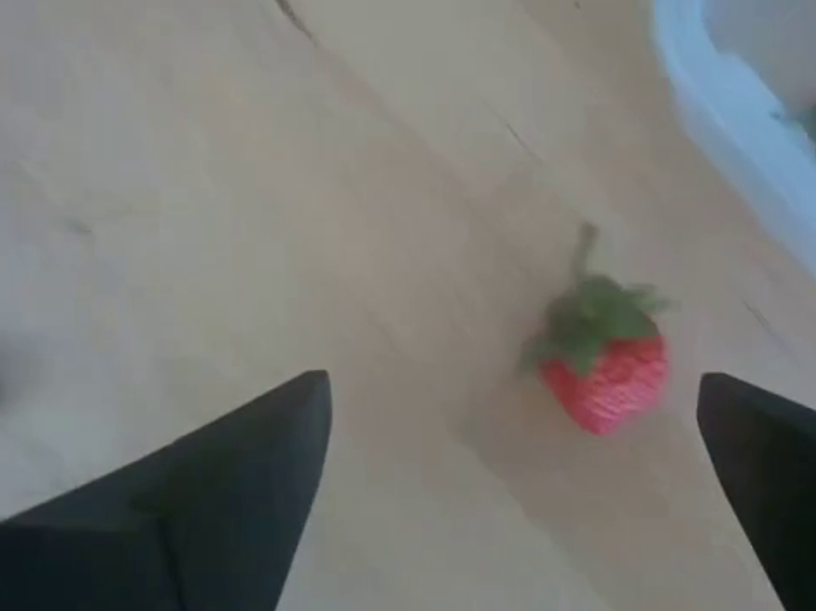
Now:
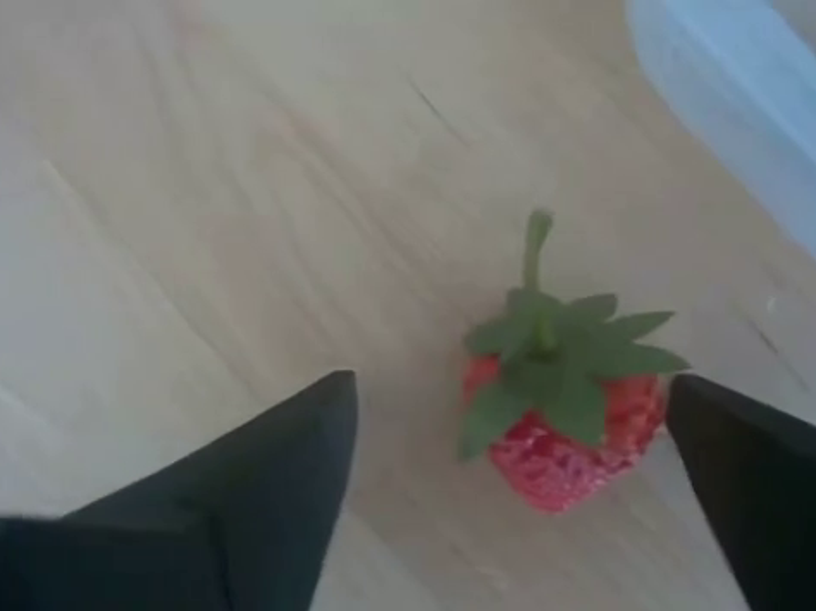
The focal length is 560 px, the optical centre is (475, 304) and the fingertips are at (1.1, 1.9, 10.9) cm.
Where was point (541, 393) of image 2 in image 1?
[586, 349]
